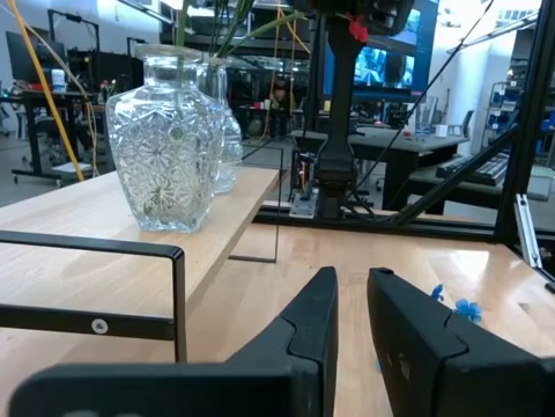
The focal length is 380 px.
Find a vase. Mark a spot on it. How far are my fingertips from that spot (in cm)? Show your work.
Where the fingertips would meet: at (350, 278), depth ≈ 11.0 cm
Vase: at (162, 119), depth ≈ 24.4 cm
Forward = object depth - fingertip depth = 24.4 - 11.0 = 13.4 cm
Right of the fingertips ≈ -11.0 cm
Down from the fingertips ≈ -7.9 cm
Distance = √(forward² + right² + down²) = √(13.4² + (-11.0)² + (-7.9)²) = 19.1 cm
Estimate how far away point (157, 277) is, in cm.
20.8
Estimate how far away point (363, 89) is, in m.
1.347
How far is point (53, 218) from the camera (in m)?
0.276
